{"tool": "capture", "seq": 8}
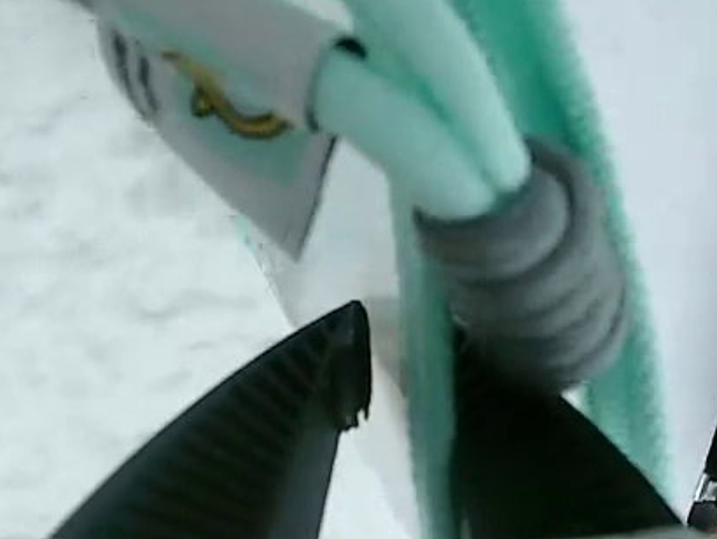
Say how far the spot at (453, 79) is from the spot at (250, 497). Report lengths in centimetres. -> 5.3
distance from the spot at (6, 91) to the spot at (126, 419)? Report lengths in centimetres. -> 13.2
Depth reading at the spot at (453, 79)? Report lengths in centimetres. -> 8.0
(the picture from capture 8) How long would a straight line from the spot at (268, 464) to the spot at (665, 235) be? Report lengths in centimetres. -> 41.0
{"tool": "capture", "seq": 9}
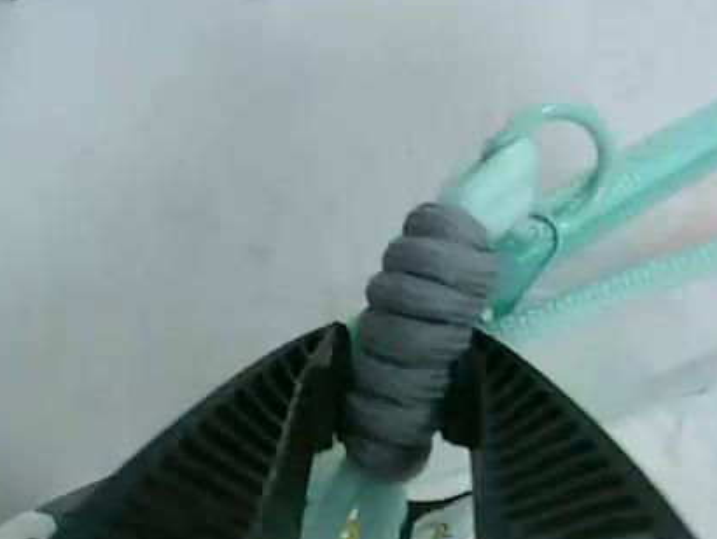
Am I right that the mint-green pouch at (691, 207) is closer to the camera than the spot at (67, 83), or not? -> Yes.
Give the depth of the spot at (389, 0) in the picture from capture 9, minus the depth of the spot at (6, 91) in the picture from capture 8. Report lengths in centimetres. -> 12.4
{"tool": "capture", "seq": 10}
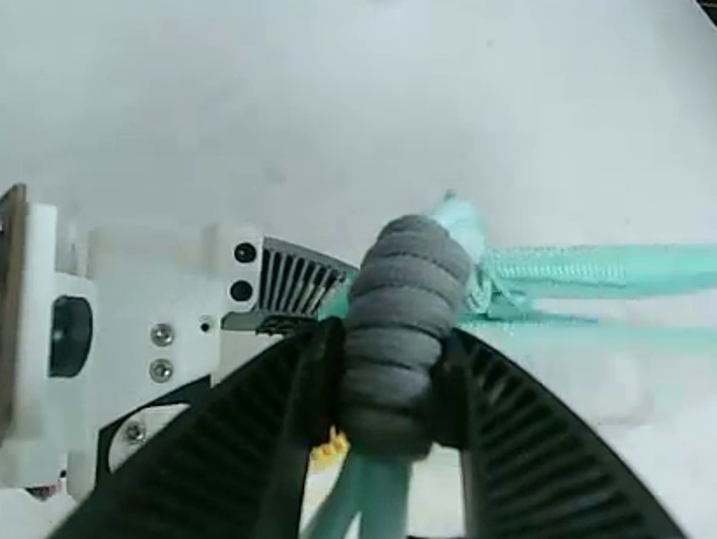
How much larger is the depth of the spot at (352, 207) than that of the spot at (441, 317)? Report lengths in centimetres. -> 28.1
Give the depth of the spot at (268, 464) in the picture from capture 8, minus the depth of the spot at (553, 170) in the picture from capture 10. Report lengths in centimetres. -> -35.3
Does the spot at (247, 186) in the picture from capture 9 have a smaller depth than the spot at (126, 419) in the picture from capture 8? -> No.
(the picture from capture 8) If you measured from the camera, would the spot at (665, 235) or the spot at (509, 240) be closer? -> spot at (509, 240)
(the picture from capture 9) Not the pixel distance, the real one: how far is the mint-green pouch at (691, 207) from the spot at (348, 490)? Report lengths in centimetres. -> 24.3
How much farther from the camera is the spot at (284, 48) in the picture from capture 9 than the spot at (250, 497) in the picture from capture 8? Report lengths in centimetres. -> 29.1
